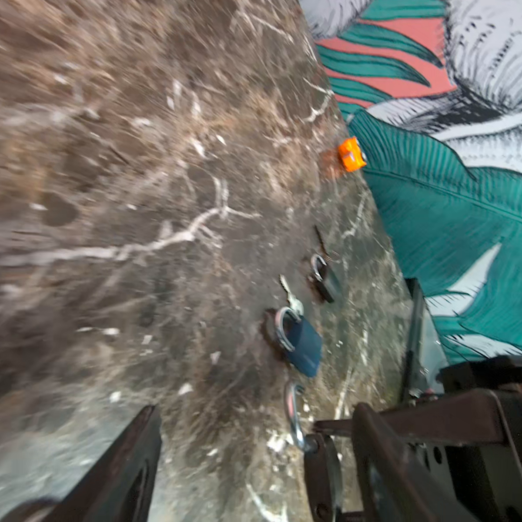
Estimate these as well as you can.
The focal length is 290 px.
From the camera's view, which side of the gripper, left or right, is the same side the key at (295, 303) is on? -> Right.
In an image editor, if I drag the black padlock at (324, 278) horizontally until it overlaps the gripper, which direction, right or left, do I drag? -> Left.
